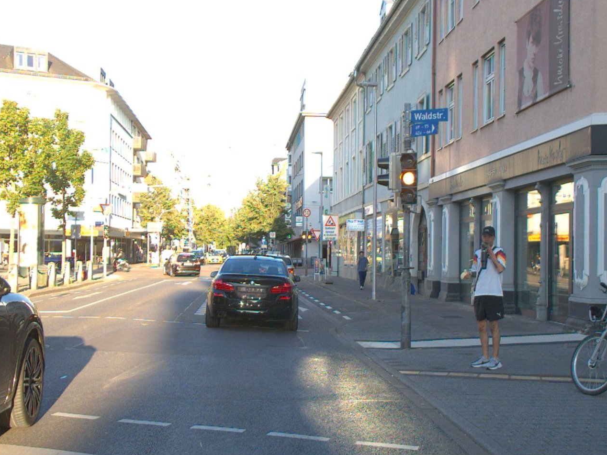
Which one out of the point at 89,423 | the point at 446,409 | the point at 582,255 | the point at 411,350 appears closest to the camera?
the point at 89,423

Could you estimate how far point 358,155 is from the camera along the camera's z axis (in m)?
44.6

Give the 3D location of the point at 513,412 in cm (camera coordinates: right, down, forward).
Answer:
(200, 168, 743)

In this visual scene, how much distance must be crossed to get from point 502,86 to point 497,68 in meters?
0.52

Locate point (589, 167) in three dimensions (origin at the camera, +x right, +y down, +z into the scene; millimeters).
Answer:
(5431, -1082, 14984)

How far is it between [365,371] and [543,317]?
8622mm

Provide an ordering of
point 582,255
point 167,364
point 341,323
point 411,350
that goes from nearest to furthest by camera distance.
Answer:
1. point 167,364
2. point 411,350
3. point 582,255
4. point 341,323

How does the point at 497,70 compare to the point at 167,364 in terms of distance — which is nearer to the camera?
the point at 167,364

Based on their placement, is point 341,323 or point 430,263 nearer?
point 341,323

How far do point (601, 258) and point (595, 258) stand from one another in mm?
103

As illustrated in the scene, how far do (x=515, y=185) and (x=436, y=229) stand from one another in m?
7.34

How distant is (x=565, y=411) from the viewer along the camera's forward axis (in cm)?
748

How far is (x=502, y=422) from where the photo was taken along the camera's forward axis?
275 inches

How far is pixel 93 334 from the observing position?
1349 centimetres

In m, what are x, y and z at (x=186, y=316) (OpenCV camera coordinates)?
(-2.73, 1.99, 17.95)

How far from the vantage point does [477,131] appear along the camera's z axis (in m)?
22.2

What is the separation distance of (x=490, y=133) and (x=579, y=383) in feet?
42.9

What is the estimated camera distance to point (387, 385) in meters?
8.78

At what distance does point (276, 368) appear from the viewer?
10111mm

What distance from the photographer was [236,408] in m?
7.32

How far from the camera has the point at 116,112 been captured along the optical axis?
3119 inches

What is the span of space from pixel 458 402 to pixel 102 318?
1060 centimetres

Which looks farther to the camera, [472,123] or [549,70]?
[472,123]
